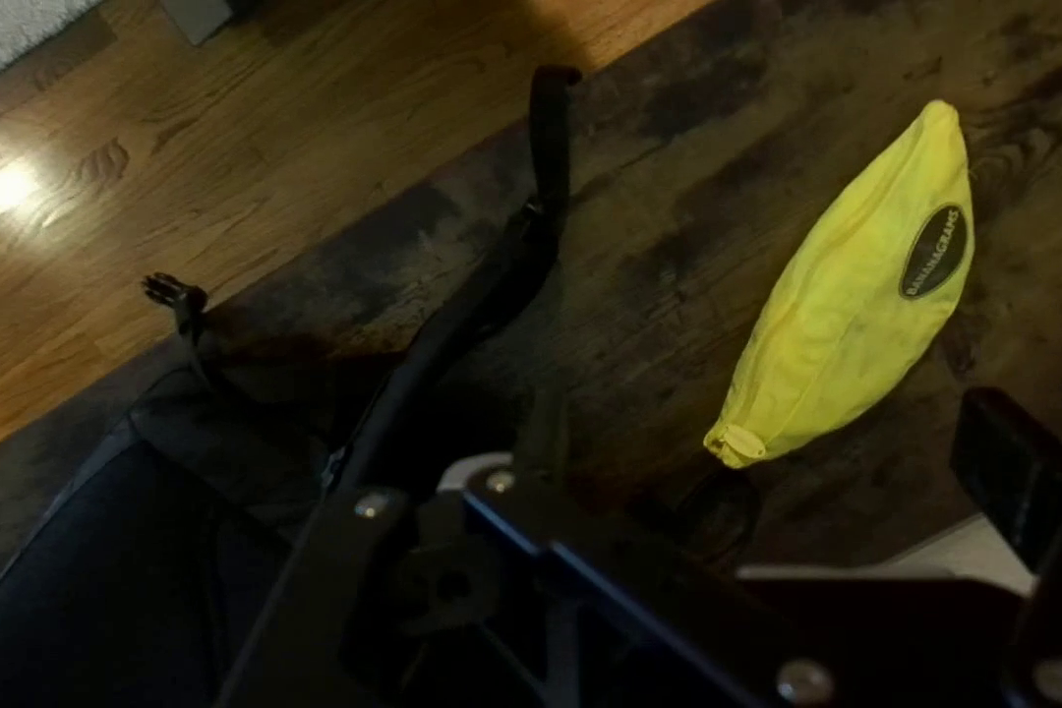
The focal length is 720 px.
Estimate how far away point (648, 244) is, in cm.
40.8
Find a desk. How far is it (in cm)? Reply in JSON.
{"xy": [663, 324], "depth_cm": 42.2}
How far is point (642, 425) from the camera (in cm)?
43.8
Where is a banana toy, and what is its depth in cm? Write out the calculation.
Pixel: (850, 304)
Edges: (739, 468), (967, 153)
Apparent size = √((967 - 739)² + (468 - 153)²) = 389 px
Physical size ≈ 19.9 cm
Distance from the camera = focal length · physical size / apparent size = 720 · 19.9 / 389 = 36.8 cm
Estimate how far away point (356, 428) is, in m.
0.357
